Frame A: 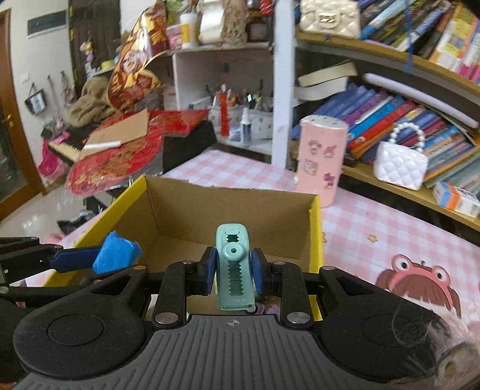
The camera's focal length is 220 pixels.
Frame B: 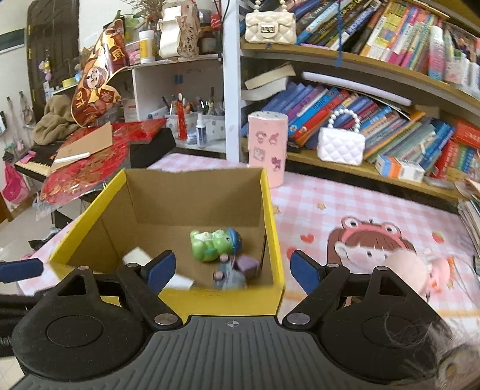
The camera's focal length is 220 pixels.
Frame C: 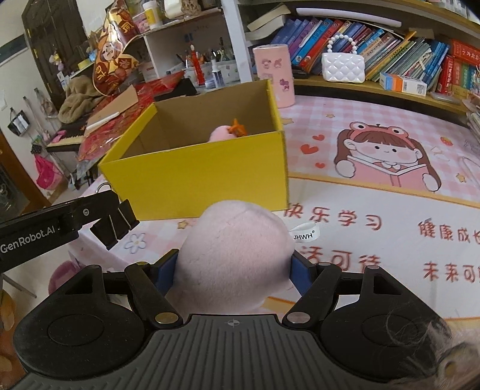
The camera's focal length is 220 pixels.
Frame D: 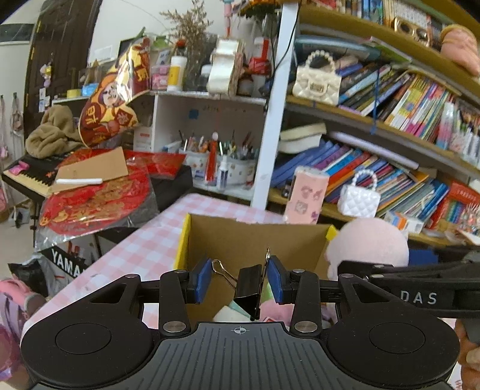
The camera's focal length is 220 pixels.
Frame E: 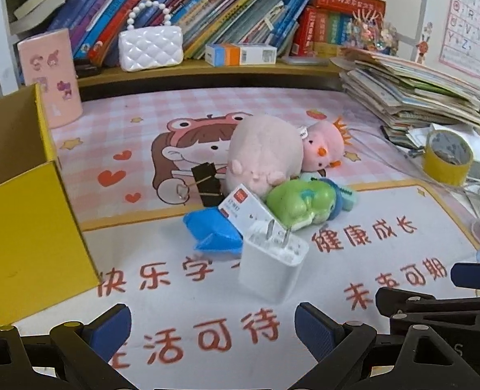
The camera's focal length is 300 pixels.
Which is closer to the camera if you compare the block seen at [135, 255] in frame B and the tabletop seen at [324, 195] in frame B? The block.
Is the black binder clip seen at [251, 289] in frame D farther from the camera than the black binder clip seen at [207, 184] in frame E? No.
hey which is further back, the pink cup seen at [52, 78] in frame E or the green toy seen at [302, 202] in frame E The pink cup.
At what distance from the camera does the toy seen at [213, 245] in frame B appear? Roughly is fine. 31 centimetres.
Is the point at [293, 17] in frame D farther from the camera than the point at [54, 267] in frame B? Yes.
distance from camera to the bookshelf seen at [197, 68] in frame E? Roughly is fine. 57 centimetres.
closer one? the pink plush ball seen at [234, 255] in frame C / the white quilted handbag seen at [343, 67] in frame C The pink plush ball.
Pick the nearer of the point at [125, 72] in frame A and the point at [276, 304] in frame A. The point at [276, 304] in frame A.
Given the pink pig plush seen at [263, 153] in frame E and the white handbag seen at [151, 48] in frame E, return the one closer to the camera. The pink pig plush.
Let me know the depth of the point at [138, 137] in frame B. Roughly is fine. 66 centimetres.
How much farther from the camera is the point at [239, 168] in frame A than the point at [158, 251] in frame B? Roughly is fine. 21 centimetres.
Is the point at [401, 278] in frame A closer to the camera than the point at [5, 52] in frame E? Yes.
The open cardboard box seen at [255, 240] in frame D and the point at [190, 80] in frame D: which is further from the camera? The point at [190, 80] in frame D.
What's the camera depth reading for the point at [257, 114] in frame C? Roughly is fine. 41 centimetres.
